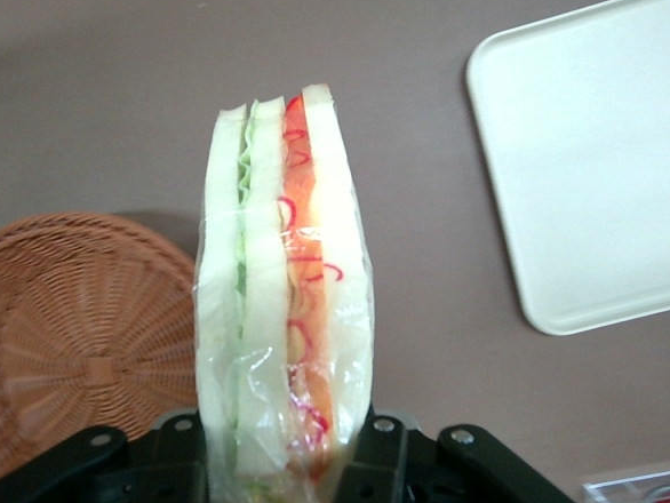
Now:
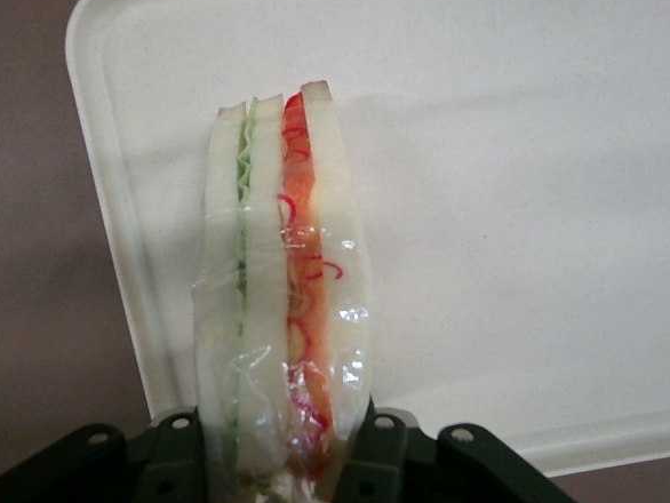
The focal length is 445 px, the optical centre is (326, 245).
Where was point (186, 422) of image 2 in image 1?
on the gripper
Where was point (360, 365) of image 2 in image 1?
moved
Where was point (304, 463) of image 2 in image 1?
moved
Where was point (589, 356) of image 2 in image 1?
out of view
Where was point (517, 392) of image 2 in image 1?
out of view
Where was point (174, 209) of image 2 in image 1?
[520, 149]
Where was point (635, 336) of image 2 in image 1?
out of view
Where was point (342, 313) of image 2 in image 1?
moved
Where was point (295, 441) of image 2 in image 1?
moved
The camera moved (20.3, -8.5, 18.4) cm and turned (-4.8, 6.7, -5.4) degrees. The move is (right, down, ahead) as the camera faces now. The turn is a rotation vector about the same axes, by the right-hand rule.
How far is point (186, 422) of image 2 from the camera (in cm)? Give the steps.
Same point in image 1: it moves with the camera, so can't triangulate
Estimated depth ≈ 11.7 cm
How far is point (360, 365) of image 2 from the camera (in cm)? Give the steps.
Same point in image 1: it moved, so can't triangulate
Estimated depth ≈ 11.6 cm
